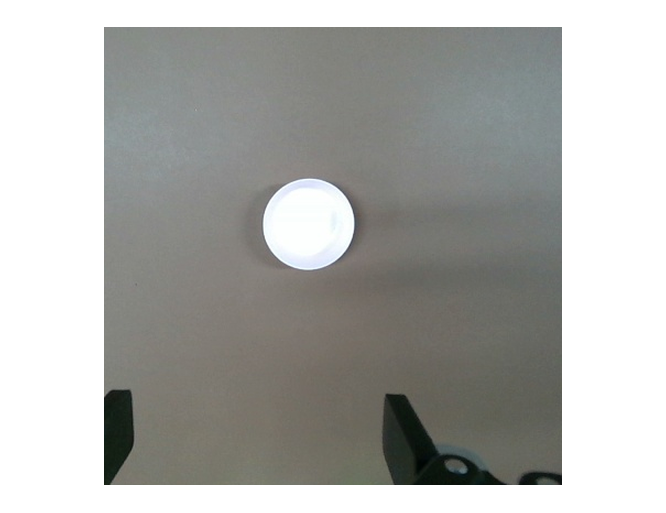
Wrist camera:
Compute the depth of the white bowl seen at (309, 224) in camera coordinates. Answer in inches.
23 inches

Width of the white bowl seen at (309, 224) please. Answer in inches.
5 inches

